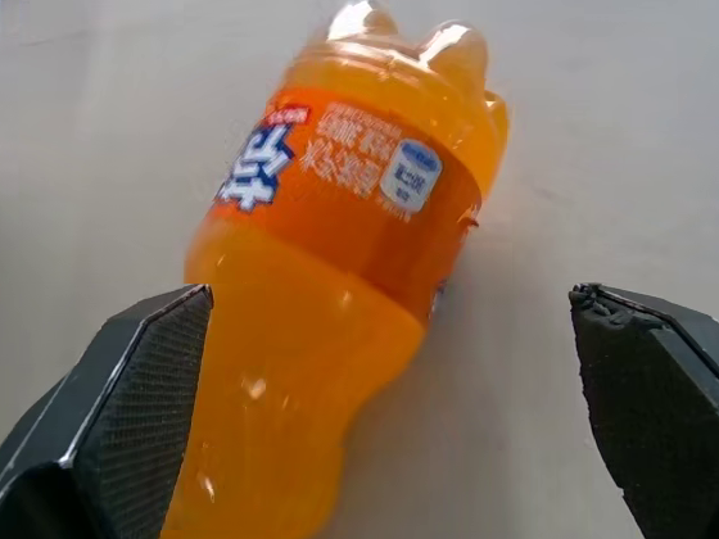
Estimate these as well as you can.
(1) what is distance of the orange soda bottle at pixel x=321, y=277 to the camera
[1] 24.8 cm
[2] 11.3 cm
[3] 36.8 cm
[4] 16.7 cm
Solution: 2
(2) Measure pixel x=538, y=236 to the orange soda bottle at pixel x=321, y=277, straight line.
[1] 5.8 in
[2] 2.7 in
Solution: 2
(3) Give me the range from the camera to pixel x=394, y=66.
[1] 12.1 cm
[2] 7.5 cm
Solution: 1
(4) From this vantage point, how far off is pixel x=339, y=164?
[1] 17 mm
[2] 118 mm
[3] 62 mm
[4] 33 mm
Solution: 2
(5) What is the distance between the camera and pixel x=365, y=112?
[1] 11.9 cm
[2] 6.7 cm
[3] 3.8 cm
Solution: 1
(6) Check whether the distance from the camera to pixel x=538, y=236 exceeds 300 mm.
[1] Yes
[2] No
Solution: 2
